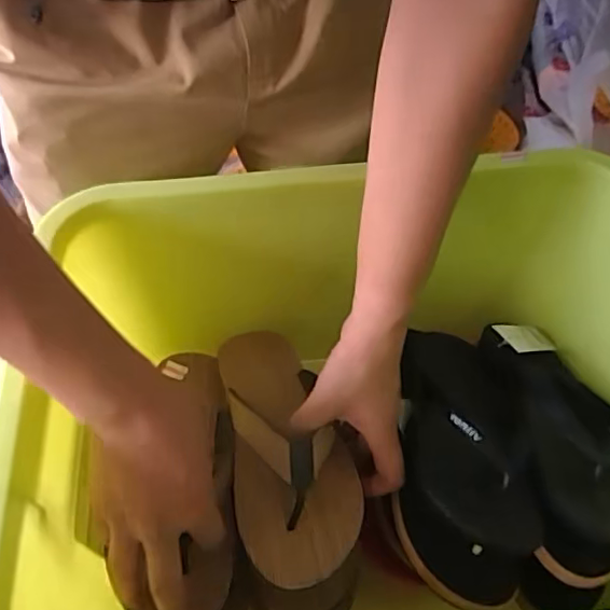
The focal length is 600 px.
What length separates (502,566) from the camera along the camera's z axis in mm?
519

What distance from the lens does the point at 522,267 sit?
25.61 inches

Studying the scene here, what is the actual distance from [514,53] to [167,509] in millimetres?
361

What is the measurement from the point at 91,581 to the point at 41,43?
415 millimetres

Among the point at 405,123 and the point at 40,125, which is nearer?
the point at 405,123

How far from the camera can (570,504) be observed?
0.47 metres

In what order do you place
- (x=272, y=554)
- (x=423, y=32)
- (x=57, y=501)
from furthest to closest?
(x=272, y=554) > (x=57, y=501) > (x=423, y=32)

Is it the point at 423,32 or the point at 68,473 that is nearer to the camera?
the point at 423,32

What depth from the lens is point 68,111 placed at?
1.648 feet

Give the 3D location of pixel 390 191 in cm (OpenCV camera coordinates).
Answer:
(6.0, -8.0, 42.4)

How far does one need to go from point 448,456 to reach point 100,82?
41.8 centimetres

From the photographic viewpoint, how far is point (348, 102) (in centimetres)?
59.4

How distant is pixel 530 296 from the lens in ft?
2.09

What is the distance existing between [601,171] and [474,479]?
0.927ft

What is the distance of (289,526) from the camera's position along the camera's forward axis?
469 millimetres

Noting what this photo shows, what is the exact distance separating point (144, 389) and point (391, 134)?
0.24 m

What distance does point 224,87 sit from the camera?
511 millimetres

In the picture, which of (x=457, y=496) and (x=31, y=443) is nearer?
(x=31, y=443)

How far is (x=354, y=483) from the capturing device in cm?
49.6

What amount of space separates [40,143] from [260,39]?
0.21 metres

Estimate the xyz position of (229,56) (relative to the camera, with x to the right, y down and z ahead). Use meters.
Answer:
(-0.064, -0.208, 0.507)

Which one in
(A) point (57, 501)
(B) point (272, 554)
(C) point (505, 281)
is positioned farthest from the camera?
(C) point (505, 281)

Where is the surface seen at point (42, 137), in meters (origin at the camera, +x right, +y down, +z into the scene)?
(-0.223, -0.142, 0.513)
